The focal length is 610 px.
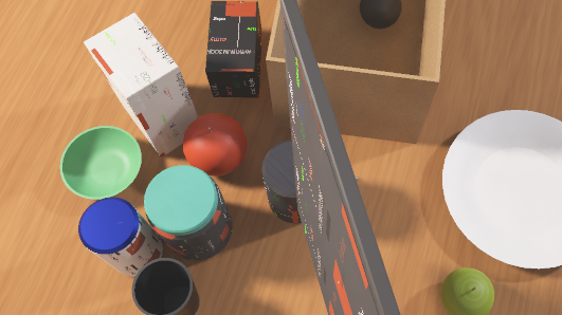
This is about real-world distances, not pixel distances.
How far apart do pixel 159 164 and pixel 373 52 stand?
34.8cm

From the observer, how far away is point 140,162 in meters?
0.815

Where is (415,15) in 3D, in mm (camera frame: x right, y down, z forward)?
(206, -218, 919)

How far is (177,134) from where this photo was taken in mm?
827

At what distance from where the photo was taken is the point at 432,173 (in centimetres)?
81.9

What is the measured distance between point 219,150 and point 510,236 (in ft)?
1.293

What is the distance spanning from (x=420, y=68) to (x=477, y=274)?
31.6 centimetres

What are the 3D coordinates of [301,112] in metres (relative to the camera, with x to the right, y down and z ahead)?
(0.013, -0.027, 0.371)

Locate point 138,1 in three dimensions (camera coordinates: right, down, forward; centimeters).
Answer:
(-21.5, -23.7, 95.5)

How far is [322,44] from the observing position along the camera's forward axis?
2.971 ft

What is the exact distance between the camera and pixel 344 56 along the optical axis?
89.6 centimetres

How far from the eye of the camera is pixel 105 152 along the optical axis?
2.795 ft

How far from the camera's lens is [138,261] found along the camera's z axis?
73.2 cm

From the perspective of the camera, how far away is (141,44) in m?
0.723

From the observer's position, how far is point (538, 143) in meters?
0.820

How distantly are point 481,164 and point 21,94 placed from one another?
0.653 meters
